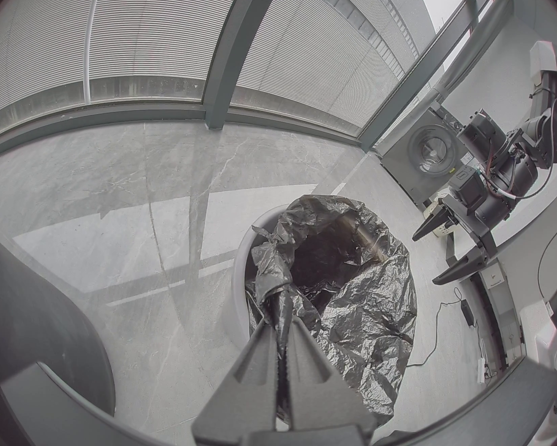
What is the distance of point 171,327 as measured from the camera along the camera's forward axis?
27.2 centimetres

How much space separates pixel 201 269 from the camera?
364mm

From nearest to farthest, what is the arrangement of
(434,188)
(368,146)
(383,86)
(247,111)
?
(247,111) → (383,86) → (434,188) → (368,146)

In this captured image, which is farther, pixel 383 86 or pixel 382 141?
pixel 382 141

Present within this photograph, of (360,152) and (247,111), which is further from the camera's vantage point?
(360,152)

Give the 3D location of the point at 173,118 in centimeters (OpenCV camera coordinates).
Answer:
(-45.3, -45.1, 62.2)

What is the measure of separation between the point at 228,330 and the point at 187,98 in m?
0.919

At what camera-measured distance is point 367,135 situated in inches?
58.25

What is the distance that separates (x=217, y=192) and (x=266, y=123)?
2.014 feet

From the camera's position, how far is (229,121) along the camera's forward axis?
2.557ft

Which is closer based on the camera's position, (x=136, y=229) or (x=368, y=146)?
(x=136, y=229)

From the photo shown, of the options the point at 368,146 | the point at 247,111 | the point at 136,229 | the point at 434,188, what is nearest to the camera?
the point at 136,229

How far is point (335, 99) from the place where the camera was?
3.413ft

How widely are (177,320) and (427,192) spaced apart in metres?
1.893

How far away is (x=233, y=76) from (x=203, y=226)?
57.9cm

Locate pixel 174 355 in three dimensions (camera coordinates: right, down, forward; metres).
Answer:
(-0.190, 0.243, 0.245)

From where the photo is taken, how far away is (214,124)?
0.681m

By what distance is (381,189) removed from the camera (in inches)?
45.24

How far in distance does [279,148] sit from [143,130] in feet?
1.980

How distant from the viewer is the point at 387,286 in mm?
185

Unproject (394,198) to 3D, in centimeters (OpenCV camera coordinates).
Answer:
(89.7, -19.2, 119.4)

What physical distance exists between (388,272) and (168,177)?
1.864 feet

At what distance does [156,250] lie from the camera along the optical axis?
339 millimetres
